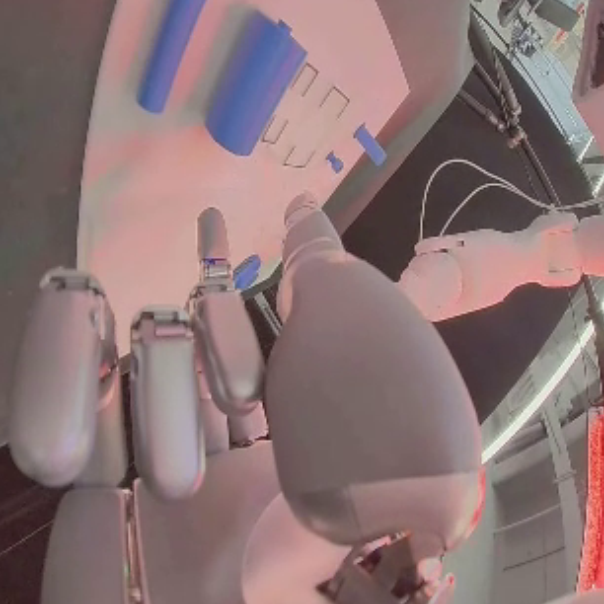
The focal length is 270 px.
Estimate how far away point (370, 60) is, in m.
0.204
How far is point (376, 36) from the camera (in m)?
0.183
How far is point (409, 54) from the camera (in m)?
0.240
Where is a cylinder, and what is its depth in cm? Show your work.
Position in the image: (249, 83)
Endpoints: (224, 147), (284, 24)
Size in pixels = sqrt((284 - 224)^2 + (147 - 24)^2) = 137 px
Real size ≈ 6.2 cm
Depth = focal length * real size / size in pixels = 270 * 6.2 / 137 = 12.2 cm
